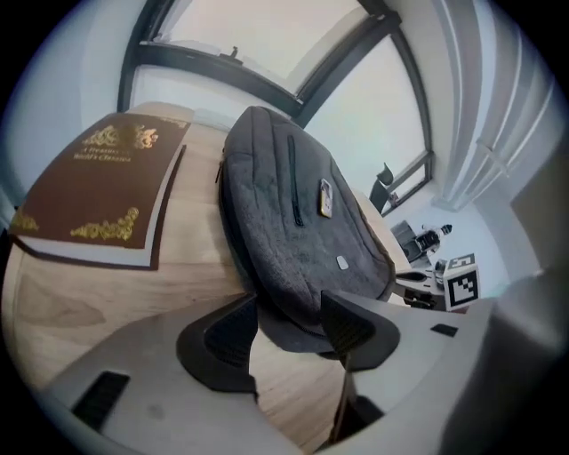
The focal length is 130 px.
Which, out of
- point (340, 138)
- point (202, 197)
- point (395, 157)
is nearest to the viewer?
point (202, 197)

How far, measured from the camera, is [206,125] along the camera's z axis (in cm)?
26.1

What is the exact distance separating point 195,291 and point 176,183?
13.9 cm

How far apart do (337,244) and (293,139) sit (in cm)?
19.8

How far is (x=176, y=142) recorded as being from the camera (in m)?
0.12

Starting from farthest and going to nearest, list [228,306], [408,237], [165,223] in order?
[408,237]
[165,223]
[228,306]

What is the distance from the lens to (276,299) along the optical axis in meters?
0.10

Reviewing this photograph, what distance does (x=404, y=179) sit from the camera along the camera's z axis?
1.37m

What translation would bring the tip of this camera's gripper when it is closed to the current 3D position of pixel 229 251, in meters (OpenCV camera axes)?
(-0.071, -0.027, 0.032)

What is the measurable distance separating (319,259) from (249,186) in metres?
0.13

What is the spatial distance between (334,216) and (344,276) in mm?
117

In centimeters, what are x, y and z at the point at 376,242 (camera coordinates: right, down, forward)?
(20.8, 3.4, 27.5)

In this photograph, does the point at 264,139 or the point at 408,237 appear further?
the point at 408,237

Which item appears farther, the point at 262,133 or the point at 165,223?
the point at 262,133

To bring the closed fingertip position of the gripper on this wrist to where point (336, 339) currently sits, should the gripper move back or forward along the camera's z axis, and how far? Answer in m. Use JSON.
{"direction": "back", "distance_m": 0.043}

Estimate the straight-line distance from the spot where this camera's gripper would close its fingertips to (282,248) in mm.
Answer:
41

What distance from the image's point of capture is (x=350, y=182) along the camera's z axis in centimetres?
122.0

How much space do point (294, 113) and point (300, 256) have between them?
777mm

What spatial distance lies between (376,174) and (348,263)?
1.46m

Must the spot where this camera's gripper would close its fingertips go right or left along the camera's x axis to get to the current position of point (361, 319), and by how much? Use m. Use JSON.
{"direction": "right", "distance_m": 0.027}

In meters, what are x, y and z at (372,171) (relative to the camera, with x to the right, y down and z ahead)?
(0.864, -0.560, 1.161)

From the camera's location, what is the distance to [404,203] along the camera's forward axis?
197.3cm

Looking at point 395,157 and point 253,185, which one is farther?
point 395,157

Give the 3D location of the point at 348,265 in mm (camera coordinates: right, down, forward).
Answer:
(102, 63, 206)

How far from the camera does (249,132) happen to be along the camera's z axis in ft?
0.55

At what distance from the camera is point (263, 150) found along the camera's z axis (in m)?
0.17

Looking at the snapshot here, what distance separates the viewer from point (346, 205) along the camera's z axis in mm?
301
